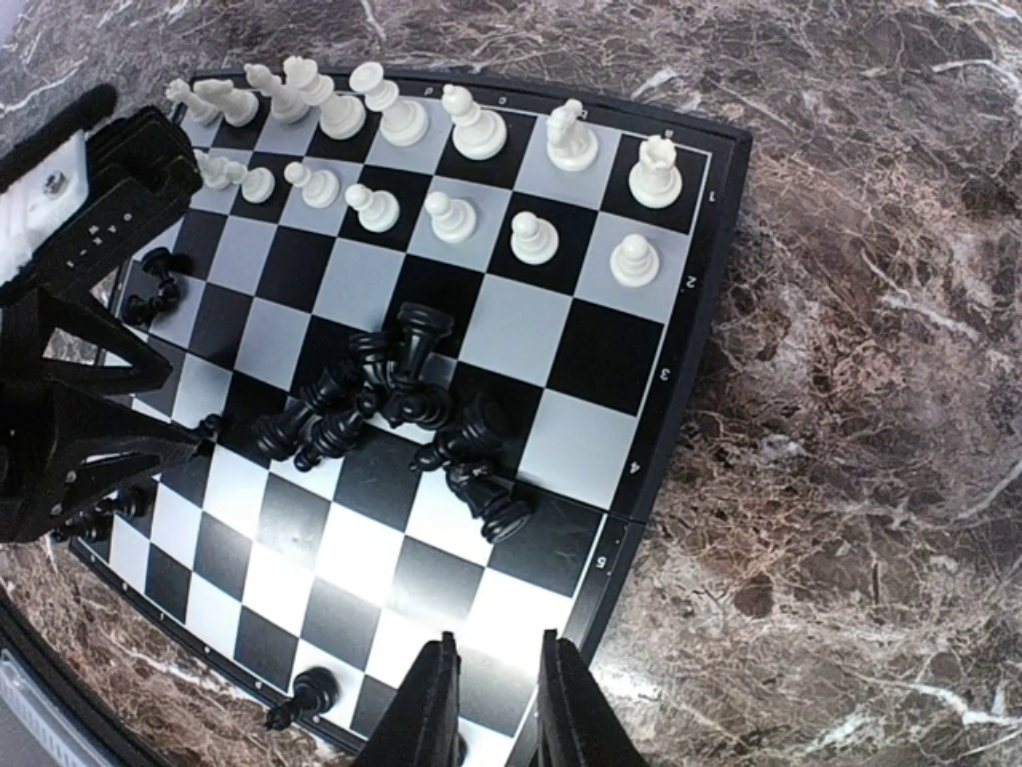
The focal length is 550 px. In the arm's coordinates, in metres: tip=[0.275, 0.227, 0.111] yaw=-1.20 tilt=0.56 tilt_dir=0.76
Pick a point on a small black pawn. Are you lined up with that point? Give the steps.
Small black pawn: at (316, 691)
Where the gripper would land: (558, 558)
Gap right in the picture ≈ -0.095 m
Gap up in the picture ≈ -0.064 m
Picture right, in the arm's axes = (cos(yaw), sin(yaw)) = (cos(-1.20), sin(-1.20)) = (0.362, -0.932)
Picture up, in the arm's axes = (-sin(yaw), cos(yaw)) = (0.932, 0.362)
Move = gap right · picture right + gap up · picture up = -0.095 · (0.362, -0.932) + (-0.064) · (0.932, 0.362) = (-0.094, 0.065) m
Target = tip + move = (0.275, 0.227) + (-0.094, 0.065) = (0.181, 0.292) m
Length of the move = √((-0.094)² + 0.065²) = 0.114 m
Lined up (within 0.02 m)? 0.114 ≥ 0.02, so no
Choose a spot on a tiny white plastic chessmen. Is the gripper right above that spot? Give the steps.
Tiny white plastic chessmen: at (406, 120)
Where the gripper would land: (558, 558)
Gap right in the picture ≈ -0.053 m
Gap up in the picture ≈ 0.157 m
Picture right, in the arm's axes = (cos(yaw), sin(yaw)) = (cos(-1.20), sin(-1.20)) = (0.362, -0.932)
Picture up, in the arm's axes = (-sin(yaw), cos(yaw)) = (0.932, 0.362)
Move = gap right · picture right + gap up · picture up = -0.053 · (0.362, -0.932) + 0.157 · (0.932, 0.362) = (0.127, 0.106) m
Target = tip + move = (0.275, 0.227) + (0.127, 0.106) = (0.402, 0.333) m
Length of the move = √(0.127² + 0.106²) = 0.165 m
Lined up (within 0.02 m)? 0.165 ≥ 0.02, so no
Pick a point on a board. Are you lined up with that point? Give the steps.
Board: at (278, 571)
Where the gripper would land: (558, 558)
Gap right in the picture ≈ -0.113 m
Gap up in the picture ≈ -0.016 m
Picture right, in the arm's axes = (cos(yaw), sin(yaw)) = (cos(-1.20), sin(-1.20)) = (0.362, -0.932)
Picture up, in the arm's axes = (-sin(yaw), cos(yaw)) = (0.932, 0.362)
Move = gap right · picture right + gap up · picture up = -0.113 · (0.362, -0.932) + (-0.016) · (0.932, 0.362) = (-0.056, 0.100) m
Target = tip + move = (0.275, 0.227) + (-0.056, 0.100) = (0.219, 0.327) m
Length of the move = √((-0.056)² + 0.100²) = 0.115 m
Lined up (within 0.02 m)? 0.115 ≥ 0.02, so no
